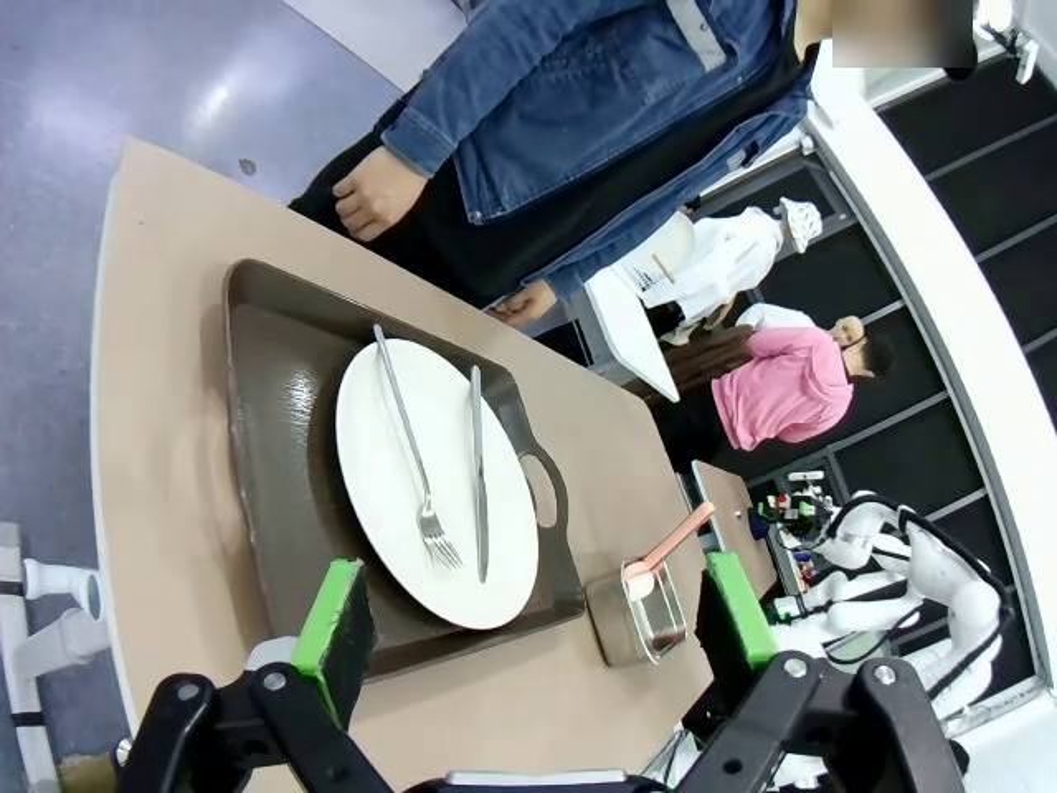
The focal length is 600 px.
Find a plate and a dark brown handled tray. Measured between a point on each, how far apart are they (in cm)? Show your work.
Plate: pixel (441, 415), depth ≈ 53.8 cm
Dark brown handled tray: pixel (273, 428), depth ≈ 37.2 cm
Difference in the image plane ≈ 9.0 cm
Depth difference = 53.8 − 37.2 = 16.6 cm
Total distance = √(difference in the image plane² + depth difference²) = √(9.0² + 16.6²) = 18.9 cm
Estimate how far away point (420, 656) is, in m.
0.381
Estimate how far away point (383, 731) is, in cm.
33.8
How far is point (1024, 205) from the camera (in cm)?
310.1
